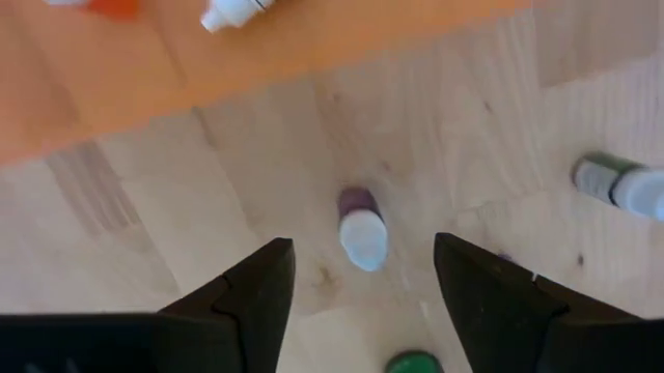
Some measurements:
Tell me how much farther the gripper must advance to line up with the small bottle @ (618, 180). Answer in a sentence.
The forward distance from the fingertips along the approach axis to the small bottle @ (618, 180) is 1.2 in.
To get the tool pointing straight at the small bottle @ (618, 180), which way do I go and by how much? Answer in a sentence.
For the TCP to aim directly at the small bottle @ (618, 180), the required in-plane correction is 4.1 in to the right and 0.5 in up.
